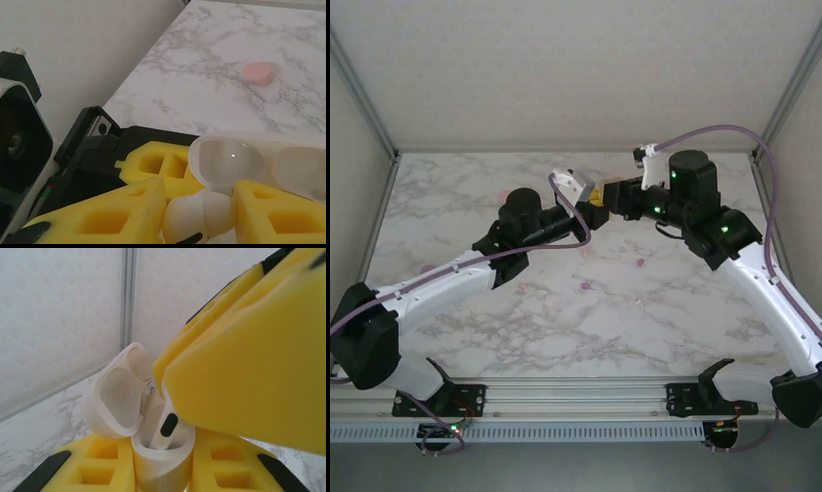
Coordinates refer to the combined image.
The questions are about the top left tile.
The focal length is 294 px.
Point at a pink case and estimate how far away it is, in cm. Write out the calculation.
Pixel: (259, 73)
Endpoints: (241, 74), (272, 74)
Apparent span = 272 - 241 = 31 px
Actual span ≈ 6.3 cm
Distance from the camera = focal length · actual span / apparent span = 294 · 6.3 / 31 = 59.7 cm
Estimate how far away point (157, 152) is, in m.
0.124
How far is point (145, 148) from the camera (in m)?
0.125
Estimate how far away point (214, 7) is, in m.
0.796
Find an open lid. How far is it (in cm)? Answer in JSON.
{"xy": [287, 170], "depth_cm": 9.8}
